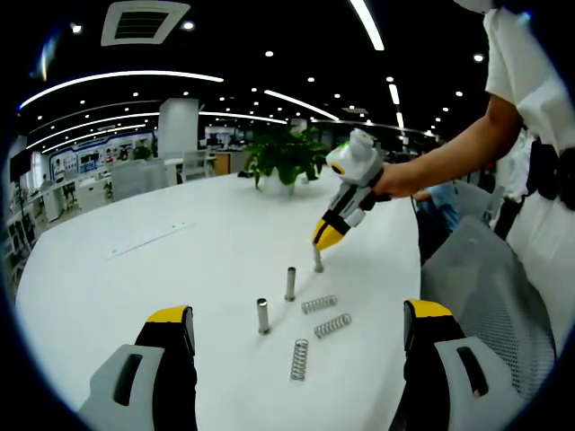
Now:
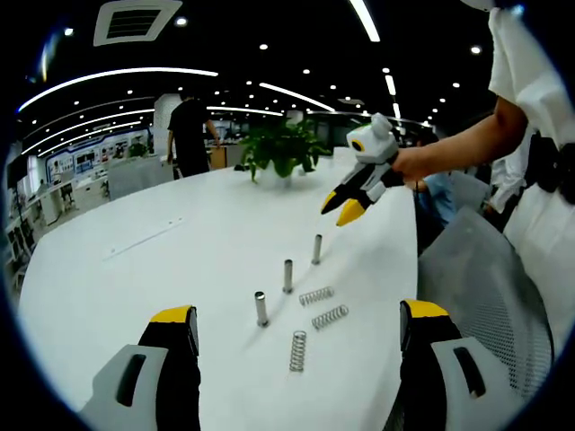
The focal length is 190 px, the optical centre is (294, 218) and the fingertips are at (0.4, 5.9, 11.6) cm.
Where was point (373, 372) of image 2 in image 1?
[374, 380]
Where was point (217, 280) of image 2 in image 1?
[219, 285]
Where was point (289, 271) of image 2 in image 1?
[292, 279]
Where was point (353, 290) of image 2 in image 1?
[356, 299]
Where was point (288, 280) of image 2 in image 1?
[291, 288]
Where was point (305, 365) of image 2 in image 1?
[307, 374]
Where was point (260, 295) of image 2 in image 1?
[262, 302]
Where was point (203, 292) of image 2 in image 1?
[204, 296]
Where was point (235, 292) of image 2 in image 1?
[237, 297]
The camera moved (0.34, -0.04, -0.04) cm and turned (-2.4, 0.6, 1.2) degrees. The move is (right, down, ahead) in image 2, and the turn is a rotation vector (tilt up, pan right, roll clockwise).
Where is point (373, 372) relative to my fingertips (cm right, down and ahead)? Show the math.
Same point in image 1: (374, 380)
Lens distortion: too large to triangulate
Depth by eye ≈ 15.3 cm
Right of the camera ≈ 9.2 cm
Down from the camera ≈ 17.9 cm
From the fingertips = (right, down, depth) - fingertips = (9.2, 17.9, 15.3) - (0.4, 5.9, 11.6) = (8.8, 12.0, 3.7) cm
Would the fingertips close on that exact spot? no
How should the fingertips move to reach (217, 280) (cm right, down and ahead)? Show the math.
Same point in image 1: (219, 285)
Lens distortion: small
With the camera's turn undone = (219, 285) rotated by (2.4, -0.6, -1.2) degrees = (219, 278)
Disparity in x = 219 - 217 = 2 px, too small to triangulate
Depth by eye ≈ 29.1 cm
Right of the camera ≈ -13.0 cm
Down from the camera ≈ 10.4 cm
From the fingertips = (right, down, depth) - fingertips = (-13.0, 10.4, 29.1) - (0.4, 5.9, 11.6) = (-13.4, 4.5, 17.5) cm
Would the fingertips close on that exact spot? no
